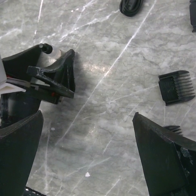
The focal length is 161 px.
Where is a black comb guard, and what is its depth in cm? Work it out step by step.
Position in the image: (176, 86)
Opposite edges: (160, 91), (192, 83)
Span in the image = √((192 - 160)² + (91 - 83)²) = 33 px
True span ≈ 4.9 cm
Distance = focal length × true span / span in the image = 161 × 4.9 / 33 = 23.9 cm
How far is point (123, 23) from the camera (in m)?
0.276
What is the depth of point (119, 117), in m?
0.278
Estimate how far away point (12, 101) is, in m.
0.217
